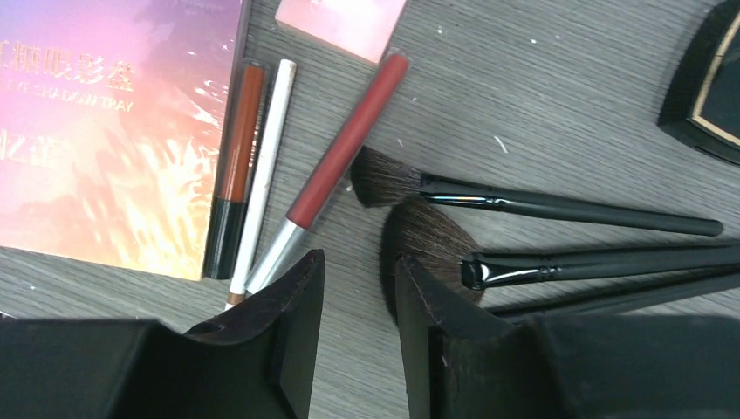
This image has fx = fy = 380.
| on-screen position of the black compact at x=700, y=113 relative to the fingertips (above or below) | above |
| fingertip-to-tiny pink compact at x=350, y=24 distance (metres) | 0.11 |
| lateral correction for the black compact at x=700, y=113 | right |
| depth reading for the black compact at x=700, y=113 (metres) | 0.16 |
